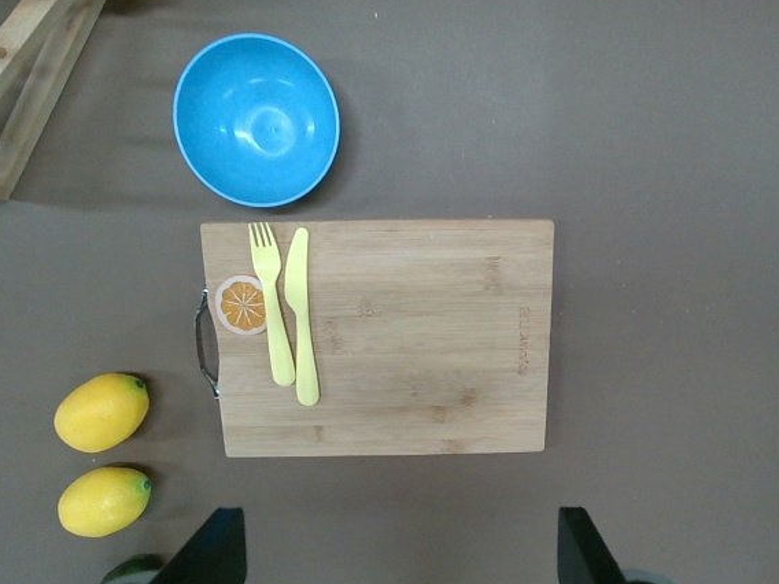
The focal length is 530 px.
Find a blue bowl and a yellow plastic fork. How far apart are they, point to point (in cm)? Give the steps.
Blue bowl: pixel (257, 118), depth ≈ 46.5 cm
Yellow plastic fork: pixel (273, 314), depth ≈ 50.1 cm
Offset across the image ≈ 17.2 cm
Depth offset = 50.1 - 46.5 = 3.6 cm
Straight-line distance = sqrt(offset across the image^2 + depth offset^2) = sqrt(17.2^2 + 3.6^2) = 17.6 cm
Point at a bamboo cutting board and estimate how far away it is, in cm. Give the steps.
Position in the image: (390, 342)
Edges: (217, 339), (549, 336)
Apparent size = sqrt((549 - 217)^2 + (339 - 336)^2) = 332 px
True size ≈ 32.1 cm
Distance from the camera = focal length * true size / apparent size = 530 * 32.1 / 332 = 51.2 cm
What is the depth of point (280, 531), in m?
0.573
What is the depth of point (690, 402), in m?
0.556
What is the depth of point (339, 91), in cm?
47.5
